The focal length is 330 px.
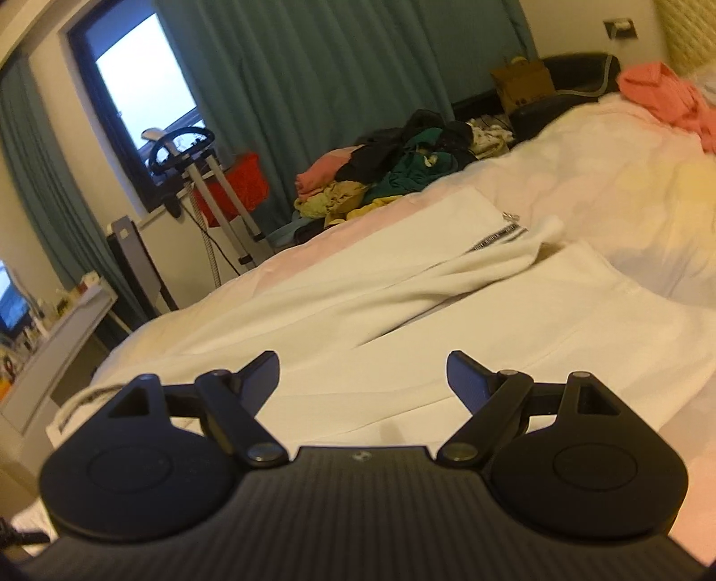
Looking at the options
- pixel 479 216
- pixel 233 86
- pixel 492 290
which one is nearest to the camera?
pixel 492 290

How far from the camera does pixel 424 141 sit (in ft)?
3.77

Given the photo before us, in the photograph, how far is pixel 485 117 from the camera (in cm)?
136.3

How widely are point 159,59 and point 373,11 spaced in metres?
1.21

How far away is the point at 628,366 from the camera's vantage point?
215mm

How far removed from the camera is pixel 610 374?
0.22 meters

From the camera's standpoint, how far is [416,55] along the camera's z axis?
4.227 feet

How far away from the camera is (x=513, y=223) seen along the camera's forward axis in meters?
0.40

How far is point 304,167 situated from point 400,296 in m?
1.29

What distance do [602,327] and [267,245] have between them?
4.254 feet

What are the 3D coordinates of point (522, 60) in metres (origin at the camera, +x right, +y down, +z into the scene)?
(0.704, -0.986, 1.130)

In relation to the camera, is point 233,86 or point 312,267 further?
point 233,86

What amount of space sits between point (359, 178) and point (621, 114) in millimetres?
923

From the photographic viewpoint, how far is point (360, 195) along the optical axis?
1.18 meters

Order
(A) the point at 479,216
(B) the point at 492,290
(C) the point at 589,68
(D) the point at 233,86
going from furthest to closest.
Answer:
(D) the point at 233,86
(C) the point at 589,68
(A) the point at 479,216
(B) the point at 492,290

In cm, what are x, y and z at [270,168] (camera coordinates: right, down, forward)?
(-45.1, -53.7, 149.0)

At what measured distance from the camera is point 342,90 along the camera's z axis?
1387 millimetres

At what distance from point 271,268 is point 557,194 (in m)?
0.50

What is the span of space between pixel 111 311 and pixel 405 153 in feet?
6.03

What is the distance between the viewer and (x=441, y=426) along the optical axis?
256mm

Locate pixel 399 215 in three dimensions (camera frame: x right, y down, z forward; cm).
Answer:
(5.8, -10.9, 55.2)

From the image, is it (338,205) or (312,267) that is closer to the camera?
(312,267)

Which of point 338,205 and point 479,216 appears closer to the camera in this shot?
point 479,216
